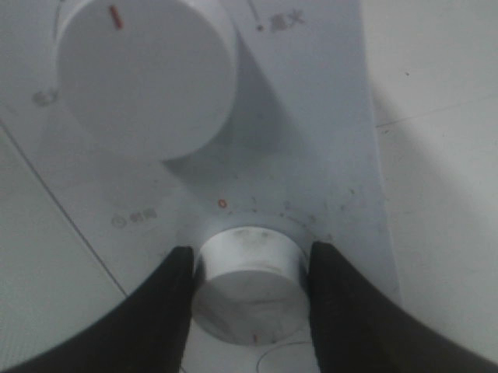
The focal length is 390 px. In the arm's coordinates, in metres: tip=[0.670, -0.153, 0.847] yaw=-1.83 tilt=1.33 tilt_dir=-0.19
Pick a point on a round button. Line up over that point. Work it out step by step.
Round button: at (148, 66)
Where the gripper would land: (249, 272)
Offset right in the picture: about -0.002 m
Offset up in the picture: about -0.006 m (as if seen from straight overhead; perspective puts the point's pixel above the landing spot)
Picture right, in the arm's axes = (cos(yaw), sin(yaw)) = (cos(-1.83), sin(-1.83)) = (-0.256, -0.967)
Picture up, in the arm's axes = (-sin(yaw), cos(yaw)) = (0.967, -0.256)
Move = offset right * picture right + offset up * picture up = -0.002 * (-0.256, -0.967) + (-0.006) * (0.967, -0.256) = (-0.005, 0.003) m
Target = tip + move = (0.670, -0.153) + (-0.005, 0.003) = (0.665, -0.150) m
Length of the move = sqrt((-0.005)^2 + 0.003^2) = 0.006 m
Lined up before moving (within 0.02 m)? 0.006 < 0.02, so yes
